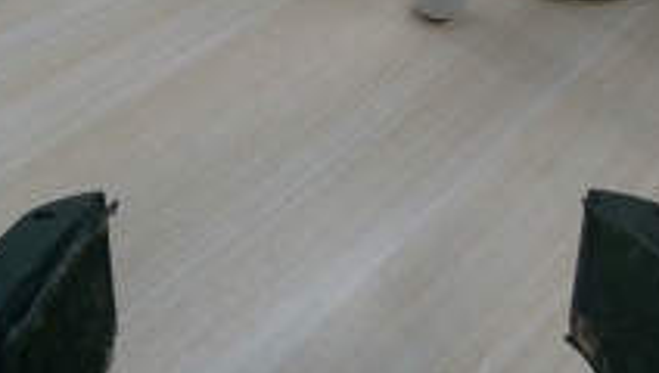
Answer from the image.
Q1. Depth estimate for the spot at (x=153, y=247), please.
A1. 15.3 cm

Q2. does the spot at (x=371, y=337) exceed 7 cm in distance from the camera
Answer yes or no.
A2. yes

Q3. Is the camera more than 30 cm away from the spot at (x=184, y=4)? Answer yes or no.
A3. no

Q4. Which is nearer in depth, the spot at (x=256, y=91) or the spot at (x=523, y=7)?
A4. the spot at (x=256, y=91)

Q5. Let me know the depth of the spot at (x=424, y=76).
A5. 19.5 cm

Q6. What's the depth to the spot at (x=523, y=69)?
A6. 20.0 cm

